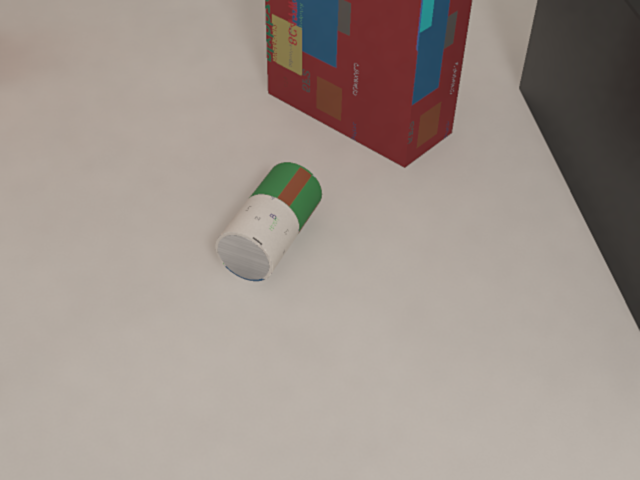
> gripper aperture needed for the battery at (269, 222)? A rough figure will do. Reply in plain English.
It measures about 1 in.
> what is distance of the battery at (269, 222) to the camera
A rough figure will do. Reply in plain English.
13 in or so.
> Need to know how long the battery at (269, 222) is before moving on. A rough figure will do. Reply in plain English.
I'd say 2 in.
